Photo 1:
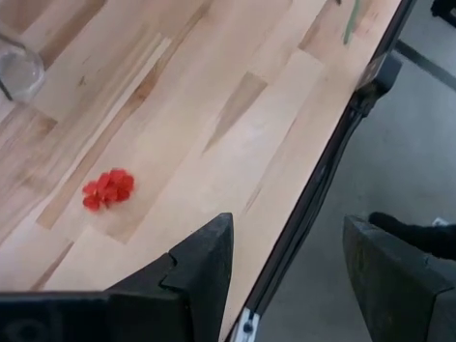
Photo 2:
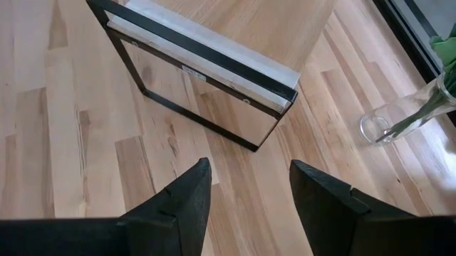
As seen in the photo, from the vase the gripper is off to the left.
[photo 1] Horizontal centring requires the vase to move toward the right.
